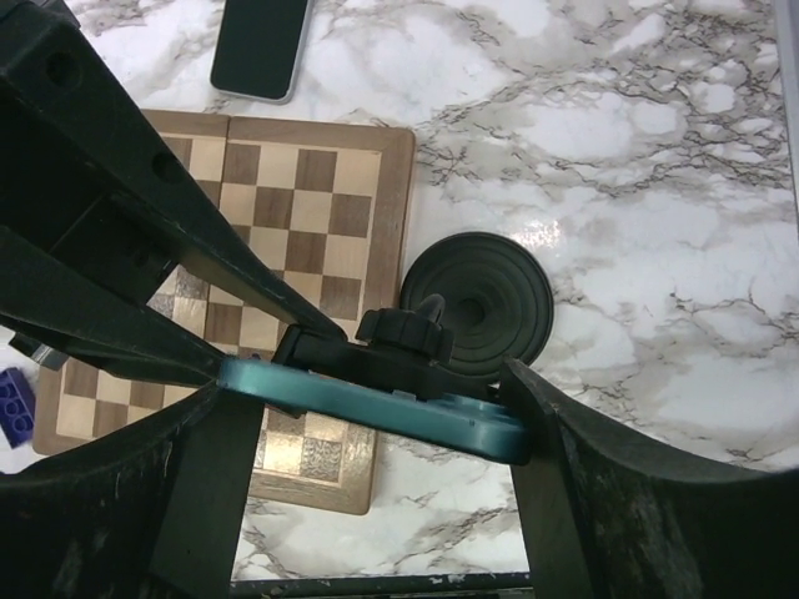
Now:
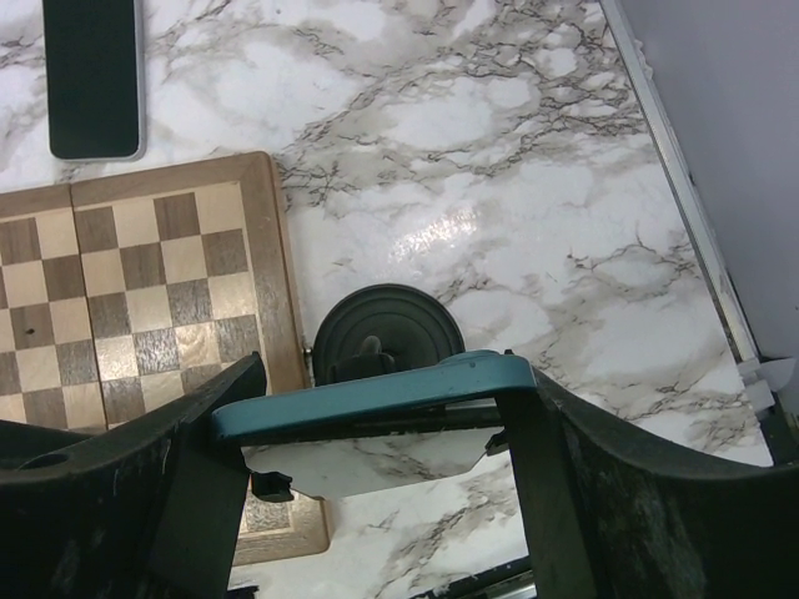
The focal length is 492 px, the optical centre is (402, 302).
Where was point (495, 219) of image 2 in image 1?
[606, 239]
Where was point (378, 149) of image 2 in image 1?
[509, 145]
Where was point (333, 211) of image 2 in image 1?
[451, 194]
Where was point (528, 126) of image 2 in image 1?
[665, 156]
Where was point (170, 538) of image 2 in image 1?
on the gripper
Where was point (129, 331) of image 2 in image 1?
hidden
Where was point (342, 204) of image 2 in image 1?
[461, 189]
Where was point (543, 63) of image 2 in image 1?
[699, 95]
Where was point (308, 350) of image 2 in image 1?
hidden
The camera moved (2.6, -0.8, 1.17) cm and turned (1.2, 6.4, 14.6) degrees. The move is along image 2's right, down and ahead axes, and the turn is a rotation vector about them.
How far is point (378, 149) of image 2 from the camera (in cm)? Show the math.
Match in image 1: (509, 145)
Lens distortion: small
Corrected for the turn = (509, 145) rotated by (-1.2, -6.4, -14.6) degrees = (412, 144)
Disparity in x = 412 − 378 = 34 px
Pixels from centre = 412 − 402 = 10 px
Depth = (focal length × move right − pixels from centre × move ahead) / disparity = (492 × 2.6 − 10 × 1.17) / 34 = (1279.2 − 11.7) / 34 = 1267.5 / 34 = 37.3 cm
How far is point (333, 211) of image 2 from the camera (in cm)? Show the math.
Match in image 1: (451, 194)
Lens distortion: small
Corrected for the turn = (451, 194) rotated by (-1.2, -6.4, -14.6) degrees = (369, 203)
Disparity in x = 369 − 333 = 36 px
Pixels from centre = 369 − 402 = -33 px
Depth = (focal length × move right − pixels from centre × move ahead) / disparity = (492 × 2.6 − (-33) × 1.17) / 36 = (1279.2 − (-38.61)) / 36 = 1317.81 / 36 = 36.6 cm
